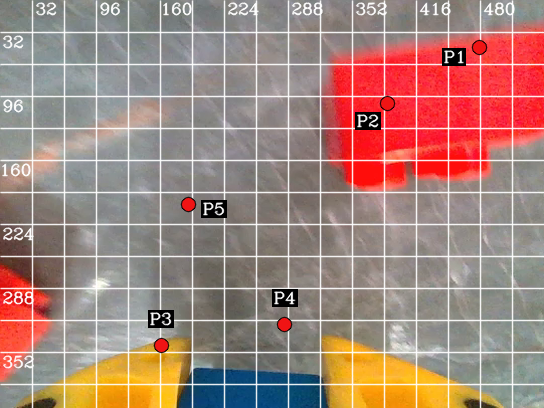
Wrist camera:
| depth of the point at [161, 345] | 8 centimeters |
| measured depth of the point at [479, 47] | 7 centimeters |
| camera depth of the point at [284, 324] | 11 centimeters |
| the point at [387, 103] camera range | 7 centimeters |
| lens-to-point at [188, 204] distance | 11 centimeters |
